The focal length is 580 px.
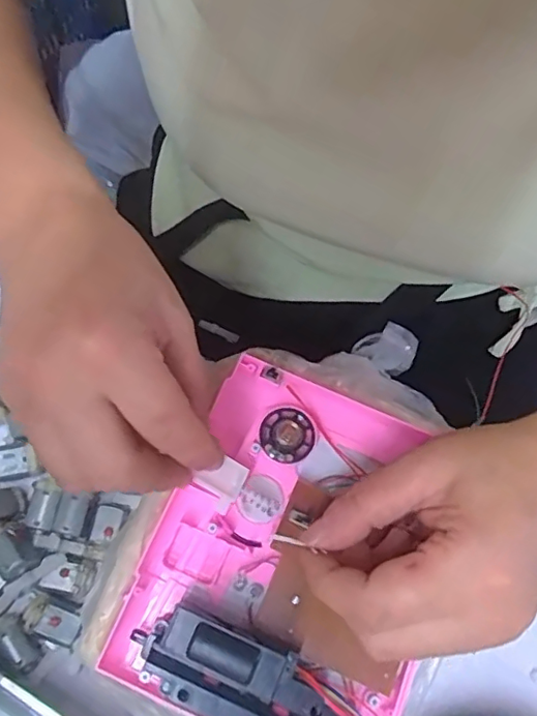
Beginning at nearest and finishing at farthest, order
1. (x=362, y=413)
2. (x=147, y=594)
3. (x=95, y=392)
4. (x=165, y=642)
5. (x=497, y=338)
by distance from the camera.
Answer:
(x=95, y=392)
(x=165, y=642)
(x=147, y=594)
(x=362, y=413)
(x=497, y=338)

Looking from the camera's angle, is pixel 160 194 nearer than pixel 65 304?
No

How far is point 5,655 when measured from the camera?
27.0 centimetres

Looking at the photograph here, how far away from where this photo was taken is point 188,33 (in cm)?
23.4

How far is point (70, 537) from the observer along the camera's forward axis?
293mm

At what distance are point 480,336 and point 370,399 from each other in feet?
0.471

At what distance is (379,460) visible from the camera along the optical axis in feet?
0.993

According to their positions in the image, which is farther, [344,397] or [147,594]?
[344,397]

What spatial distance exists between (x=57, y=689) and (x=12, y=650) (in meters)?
0.029

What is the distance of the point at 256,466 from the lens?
296 mm

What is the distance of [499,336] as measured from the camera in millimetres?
407

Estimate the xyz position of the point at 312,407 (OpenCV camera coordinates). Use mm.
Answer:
(23, 26, 303)

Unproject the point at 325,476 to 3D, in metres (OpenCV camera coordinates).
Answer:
(0.029, 0.061, 0.300)

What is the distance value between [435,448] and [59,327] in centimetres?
15.6

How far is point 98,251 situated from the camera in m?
0.217

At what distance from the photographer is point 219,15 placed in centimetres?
21.7

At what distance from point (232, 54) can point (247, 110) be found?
2.2 centimetres

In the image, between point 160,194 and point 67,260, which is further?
point 160,194

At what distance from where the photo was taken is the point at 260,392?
0.300m

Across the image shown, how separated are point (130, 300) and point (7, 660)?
0.192m

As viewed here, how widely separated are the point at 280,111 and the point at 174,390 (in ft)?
0.392

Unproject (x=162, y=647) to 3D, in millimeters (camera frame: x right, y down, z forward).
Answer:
(-43, 118, 232)

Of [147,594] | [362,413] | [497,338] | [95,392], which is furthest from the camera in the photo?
[497,338]
